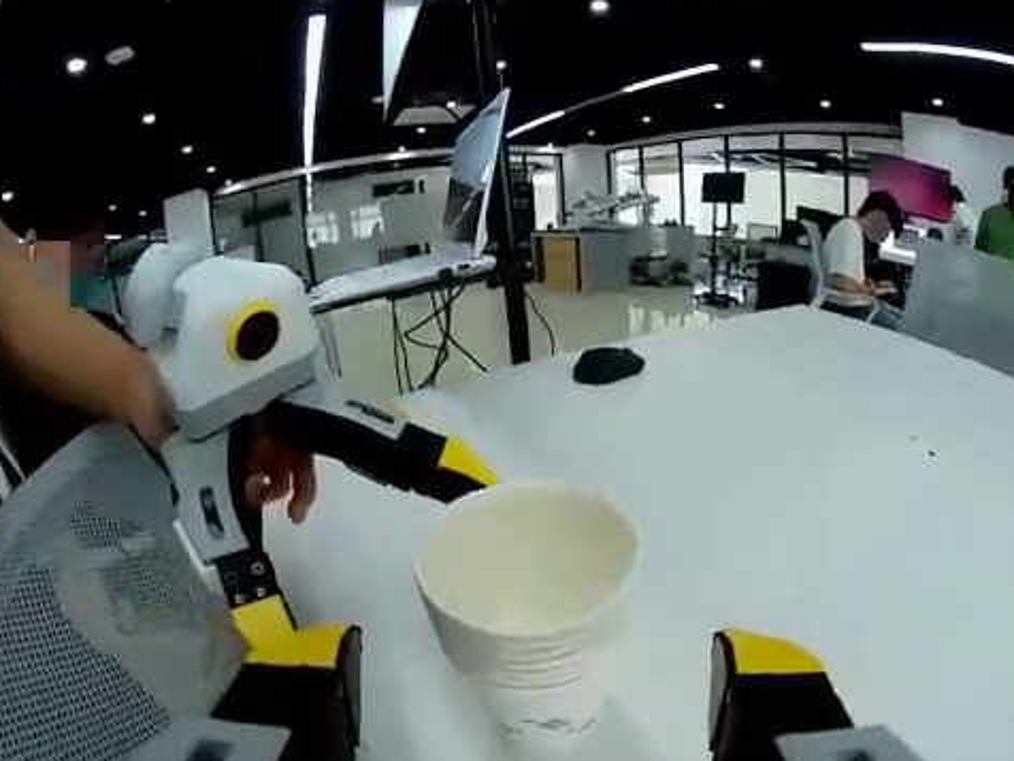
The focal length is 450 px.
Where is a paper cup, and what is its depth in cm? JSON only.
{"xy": [522, 568], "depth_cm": 16.7}
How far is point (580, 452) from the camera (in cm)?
41.7
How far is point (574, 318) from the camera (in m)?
4.129
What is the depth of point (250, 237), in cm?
493.5
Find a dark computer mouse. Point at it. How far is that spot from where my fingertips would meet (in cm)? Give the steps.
Where the fingertips would meet: pixel (569, 605), depth ≈ 12.8 cm
Dark computer mouse: pixel (603, 365), depth ≈ 57.6 cm
Forward = object depth - fingertip depth = 57.6 - 12.8 = 44.8 cm
Right of the fingertips ≈ 8.2 cm
Down from the fingertips ≈ -12.8 cm
Total distance = √(forward² + right² + down²) = √(44.8² + 8.2² + (-12.8)²) = 47.3 cm
